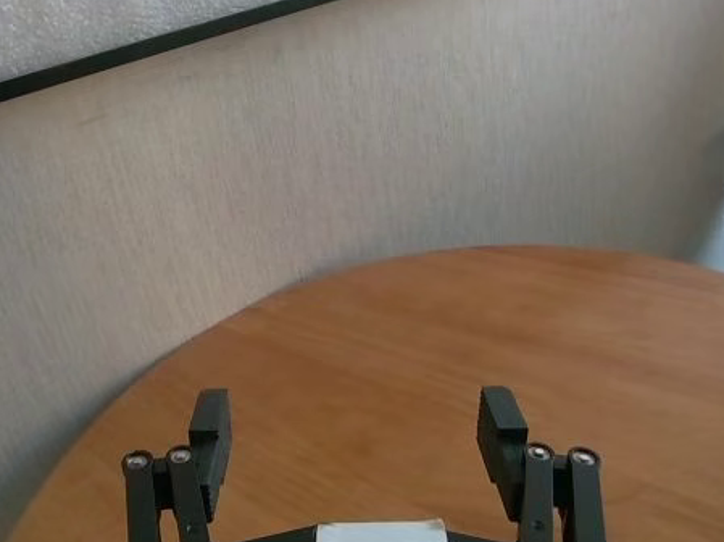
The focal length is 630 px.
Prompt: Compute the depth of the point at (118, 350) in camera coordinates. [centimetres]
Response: 49.8 cm

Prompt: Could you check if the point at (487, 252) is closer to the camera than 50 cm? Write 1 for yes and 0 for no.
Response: 0

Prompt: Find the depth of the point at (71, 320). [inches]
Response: 18.2 in

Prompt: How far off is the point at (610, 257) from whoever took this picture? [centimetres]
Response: 55.6 cm

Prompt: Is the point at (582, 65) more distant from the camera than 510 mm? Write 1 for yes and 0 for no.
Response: 1

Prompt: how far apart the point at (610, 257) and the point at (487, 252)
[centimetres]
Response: 10.3 cm

